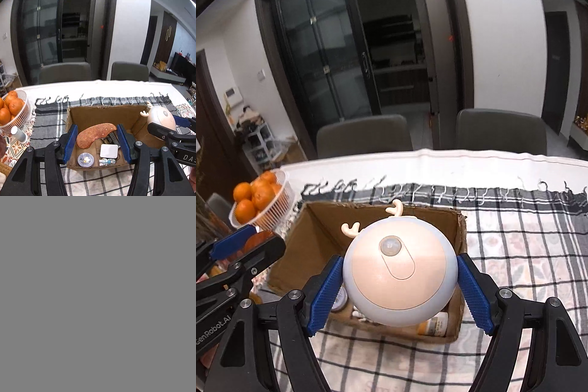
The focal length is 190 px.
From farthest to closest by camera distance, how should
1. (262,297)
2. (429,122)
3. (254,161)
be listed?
(429,122), (254,161), (262,297)

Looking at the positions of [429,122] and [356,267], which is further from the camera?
[429,122]

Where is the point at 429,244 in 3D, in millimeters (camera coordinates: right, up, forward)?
(21, -27, 100)

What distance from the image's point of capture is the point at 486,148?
57.1 centimetres

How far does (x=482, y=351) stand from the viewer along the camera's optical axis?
0.184 metres

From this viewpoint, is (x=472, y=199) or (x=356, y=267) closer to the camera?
(x=356, y=267)

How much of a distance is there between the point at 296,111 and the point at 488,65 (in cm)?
162.4

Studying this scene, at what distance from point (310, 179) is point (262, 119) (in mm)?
1496

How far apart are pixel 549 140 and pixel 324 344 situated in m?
2.869

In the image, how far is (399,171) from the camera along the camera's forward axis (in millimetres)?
537

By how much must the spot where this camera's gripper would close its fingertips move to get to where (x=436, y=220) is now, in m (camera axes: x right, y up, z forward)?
(0.049, 0.013, 0.102)

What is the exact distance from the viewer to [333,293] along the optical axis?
0.090 m

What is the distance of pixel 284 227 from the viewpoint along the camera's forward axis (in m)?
0.455

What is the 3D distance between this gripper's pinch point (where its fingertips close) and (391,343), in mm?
214

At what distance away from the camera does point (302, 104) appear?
1439 mm

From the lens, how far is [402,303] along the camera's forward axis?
0.277ft

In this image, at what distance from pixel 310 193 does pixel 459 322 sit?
0.536 meters

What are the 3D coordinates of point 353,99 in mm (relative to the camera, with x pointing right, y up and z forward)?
(-319, 803, 1384)

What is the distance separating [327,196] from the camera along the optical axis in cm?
51.8

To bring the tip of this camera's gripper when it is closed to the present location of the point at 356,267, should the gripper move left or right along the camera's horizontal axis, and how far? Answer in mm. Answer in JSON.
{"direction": "left", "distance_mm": 26}

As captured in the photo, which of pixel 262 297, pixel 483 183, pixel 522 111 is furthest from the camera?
pixel 522 111

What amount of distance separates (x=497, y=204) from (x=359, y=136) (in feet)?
1.634

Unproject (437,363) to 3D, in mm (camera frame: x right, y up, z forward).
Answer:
(66, -252, 189)

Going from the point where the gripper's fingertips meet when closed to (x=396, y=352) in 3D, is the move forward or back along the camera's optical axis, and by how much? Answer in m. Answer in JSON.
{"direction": "forward", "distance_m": 0.088}

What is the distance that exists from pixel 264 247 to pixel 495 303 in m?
0.150

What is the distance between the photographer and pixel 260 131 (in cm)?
140.2

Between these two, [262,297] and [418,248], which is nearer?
[418,248]
